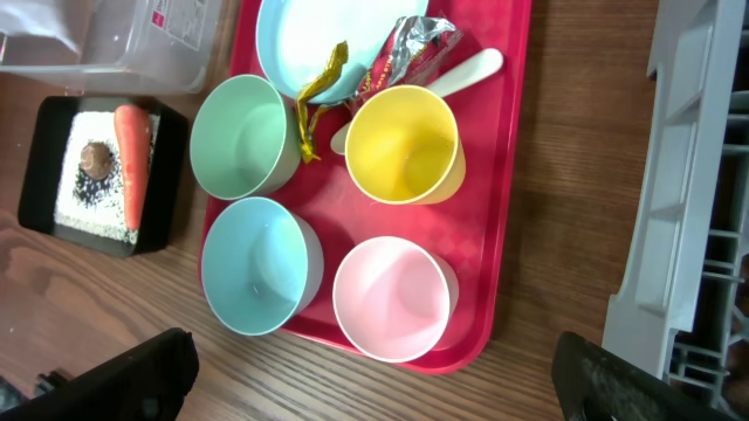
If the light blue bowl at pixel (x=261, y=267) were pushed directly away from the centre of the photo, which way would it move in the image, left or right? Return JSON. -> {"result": "left"}
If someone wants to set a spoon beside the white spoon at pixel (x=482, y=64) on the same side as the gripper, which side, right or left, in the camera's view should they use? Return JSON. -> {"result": "left"}
